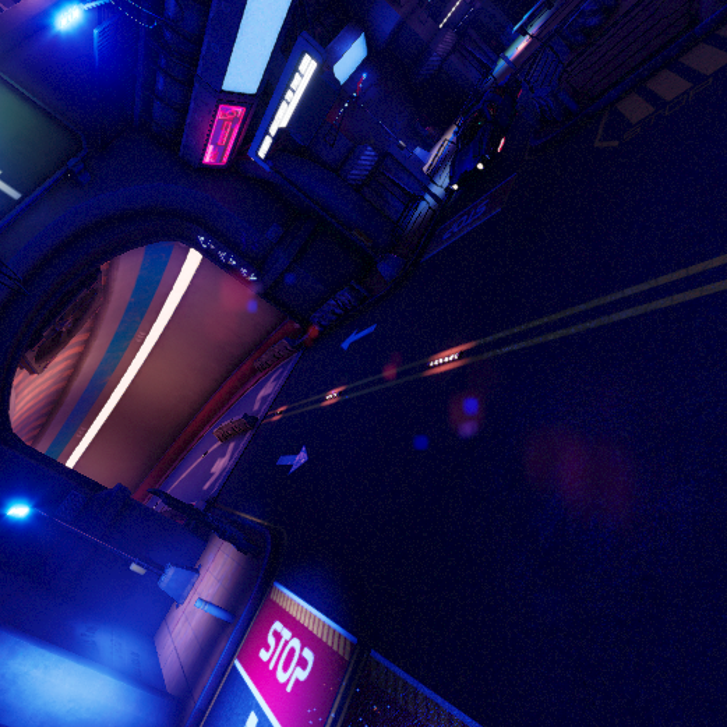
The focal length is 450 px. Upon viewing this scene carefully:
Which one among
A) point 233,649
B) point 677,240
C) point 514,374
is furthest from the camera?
point 233,649

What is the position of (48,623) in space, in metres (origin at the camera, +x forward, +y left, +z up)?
(12.04, 8.60, -7.04)

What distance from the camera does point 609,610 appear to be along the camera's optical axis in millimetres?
4730

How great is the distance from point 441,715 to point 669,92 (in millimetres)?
12266

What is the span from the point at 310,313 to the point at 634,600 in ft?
70.9

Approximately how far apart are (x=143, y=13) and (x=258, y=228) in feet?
29.6

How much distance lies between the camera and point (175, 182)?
1976 cm

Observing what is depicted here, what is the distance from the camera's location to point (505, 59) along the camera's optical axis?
22810 millimetres

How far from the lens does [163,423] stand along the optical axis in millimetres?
41965

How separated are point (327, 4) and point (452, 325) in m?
25.8

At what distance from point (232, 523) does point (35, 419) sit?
101 feet

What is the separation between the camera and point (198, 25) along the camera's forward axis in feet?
47.5

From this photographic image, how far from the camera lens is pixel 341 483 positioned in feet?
37.4

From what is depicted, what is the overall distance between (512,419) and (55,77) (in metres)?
22.9

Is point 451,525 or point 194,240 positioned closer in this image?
point 451,525

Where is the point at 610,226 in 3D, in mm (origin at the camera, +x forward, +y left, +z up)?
(8569, -4653, 2604)

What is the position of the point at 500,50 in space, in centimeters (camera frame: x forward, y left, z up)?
(2974, -914, 2108)

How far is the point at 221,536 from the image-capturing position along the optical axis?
13.0 metres

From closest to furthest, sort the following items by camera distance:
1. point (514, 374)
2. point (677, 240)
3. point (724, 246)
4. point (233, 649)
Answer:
1. point (724, 246)
2. point (677, 240)
3. point (514, 374)
4. point (233, 649)

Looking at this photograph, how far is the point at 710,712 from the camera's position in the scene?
3.72 m

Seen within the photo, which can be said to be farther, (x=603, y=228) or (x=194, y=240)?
(x=194, y=240)

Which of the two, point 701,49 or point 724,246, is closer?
point 724,246

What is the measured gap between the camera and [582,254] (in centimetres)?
877
